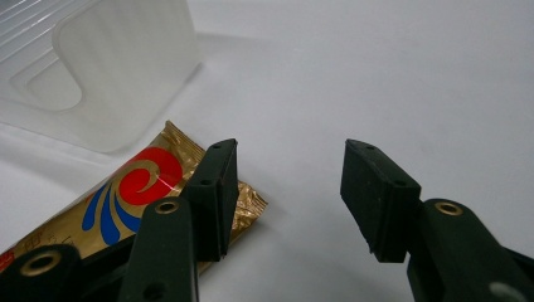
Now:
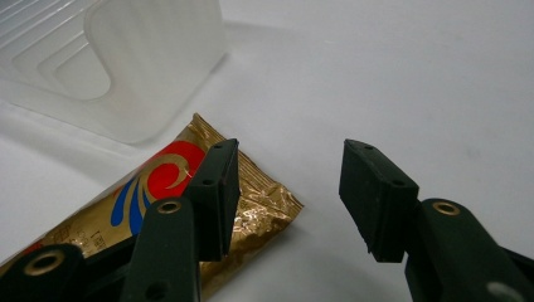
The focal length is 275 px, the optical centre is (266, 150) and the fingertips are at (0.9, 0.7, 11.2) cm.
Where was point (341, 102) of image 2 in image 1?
[309, 106]
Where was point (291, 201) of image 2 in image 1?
[256, 200]
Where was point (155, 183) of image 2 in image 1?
[126, 187]
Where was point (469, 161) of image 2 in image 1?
[423, 157]
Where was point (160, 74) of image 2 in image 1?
[133, 85]
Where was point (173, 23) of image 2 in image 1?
[144, 36]
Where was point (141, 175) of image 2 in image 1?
[113, 181]
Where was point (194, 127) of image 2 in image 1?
[166, 134]
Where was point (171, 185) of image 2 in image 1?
[142, 189]
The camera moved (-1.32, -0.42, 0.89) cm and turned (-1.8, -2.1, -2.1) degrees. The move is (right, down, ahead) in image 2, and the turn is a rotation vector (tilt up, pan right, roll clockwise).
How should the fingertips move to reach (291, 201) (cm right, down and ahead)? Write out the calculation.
Same point in image 1: (256, 200)
Lens distortion: small
With the camera's turn undone = (256, 200) rotated by (1.8, 2.1, 2.1) degrees = (264, 191)
Parallax in x = 264 - 291 = -27 px
Pixels from centre = 264 - 266 = -2 px
Depth = (focal length × move right - pixels from centre × move ahead) / parallax = (275 × (-1.32) - (-2) × 0.89) / (-27) = (-363 - (-1.78)) / (-27) = -361.22 / (-27) = 13.4 cm
Right of the camera = (x - centre x) × depth / focal length = (291 - 266) × 13.4 / 275 = 1.2 cm
Down from the camera = (y - centre y) × depth / focal length = (201 - 150) × 13.4 / 275 = 2.5 cm
From the fingertips = (right, down, depth) - fingertips = (1.2, 2.5, 13.4) - (0.9, 0.7, 11.2) = (0.3, 1.8, 2.2) cm
Between the fingers? no
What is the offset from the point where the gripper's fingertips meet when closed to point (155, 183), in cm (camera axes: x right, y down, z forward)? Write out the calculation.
Same point in image 1: (126, 187)
Lens distortion: small
With the camera's turn undone = (126, 187) rotated by (1.8, 2.1, 2.1) degrees = (138, 173)
Parallax in x = 138 - 155 = -17 px
Pixels from centre = 138 - 266 = -128 px
Depth = (focal length × move right - pixels from centre × move ahead) / parallax = (275 × (-1.32) - (-128) × 0.89) / (-17) = (-363 - (-113.92)) / (-17) = -249.08 / (-17) = 14.7 cm
Right of the camera = (x - centre x) × depth / focal length = (155 - 266) × 14.7 / 275 = -5.9 cm
Down from the camera = (y - centre y) × depth / focal length = (183 - 150) × 14.7 / 275 = 1.8 cm
From the fingertips = (right, down, depth) - fingertips = (-5.9, 1.8, 14.7) - (0.9, 0.7, 11.2) = (-6.8, 1.1, 3.5) cm
Between the fingers? no
